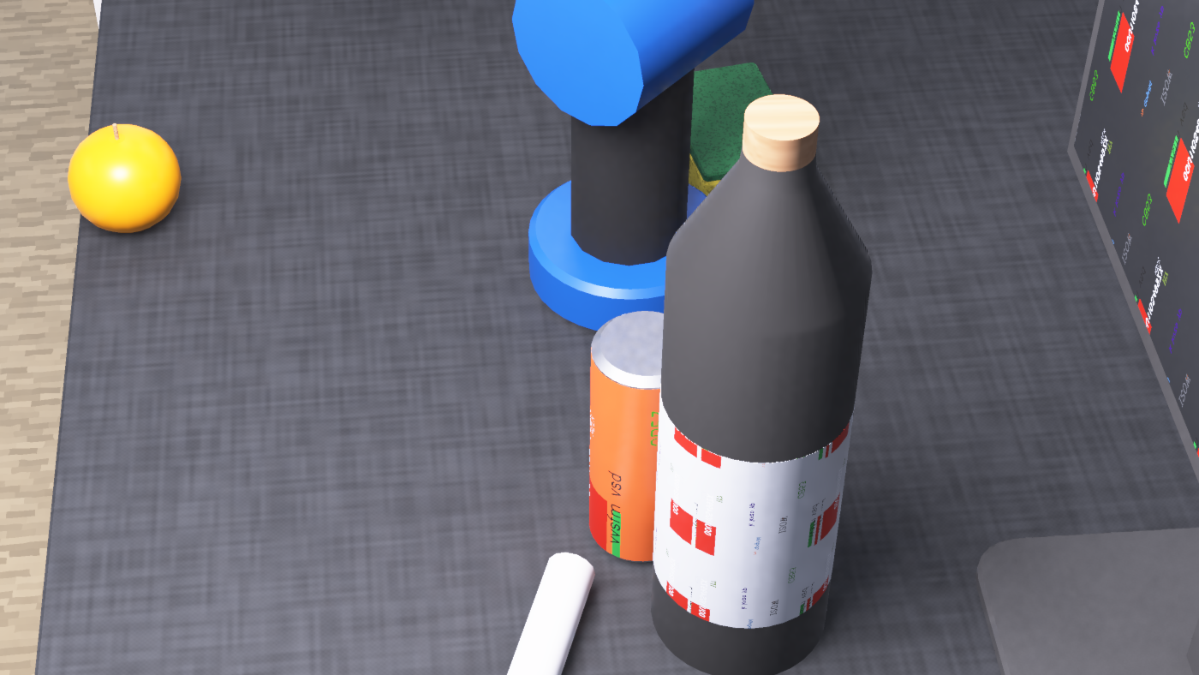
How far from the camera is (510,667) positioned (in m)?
1.00

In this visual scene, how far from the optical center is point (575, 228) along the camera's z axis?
1.20 metres

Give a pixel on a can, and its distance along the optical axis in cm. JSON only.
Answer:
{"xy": [625, 433], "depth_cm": 100.7}

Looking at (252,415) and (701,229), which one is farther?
(252,415)

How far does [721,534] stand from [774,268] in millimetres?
154

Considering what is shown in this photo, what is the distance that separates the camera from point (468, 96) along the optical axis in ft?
4.46

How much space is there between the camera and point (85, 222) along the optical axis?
4.149 feet

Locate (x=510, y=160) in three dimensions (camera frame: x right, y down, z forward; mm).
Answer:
(-56, -111, 1312)

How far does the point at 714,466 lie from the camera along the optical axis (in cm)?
92.4

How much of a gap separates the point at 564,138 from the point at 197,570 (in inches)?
15.82

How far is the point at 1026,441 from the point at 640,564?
0.753 ft

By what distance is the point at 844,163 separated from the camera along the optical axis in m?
1.31

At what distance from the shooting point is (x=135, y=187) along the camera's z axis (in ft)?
4.00

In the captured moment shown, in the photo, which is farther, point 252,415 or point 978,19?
point 978,19

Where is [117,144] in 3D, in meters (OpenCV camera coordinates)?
(-0.281, -0.113, 1.223)

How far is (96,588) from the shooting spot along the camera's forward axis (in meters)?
1.06

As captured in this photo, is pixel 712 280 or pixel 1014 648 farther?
pixel 1014 648

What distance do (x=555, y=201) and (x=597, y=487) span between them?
0.781 feet
